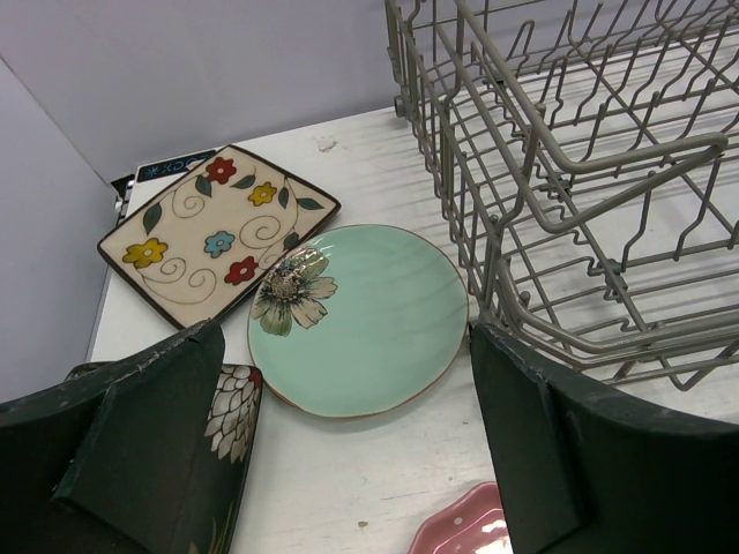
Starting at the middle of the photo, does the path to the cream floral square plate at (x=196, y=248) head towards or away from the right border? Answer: away from
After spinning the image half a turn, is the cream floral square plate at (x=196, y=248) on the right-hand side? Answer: yes
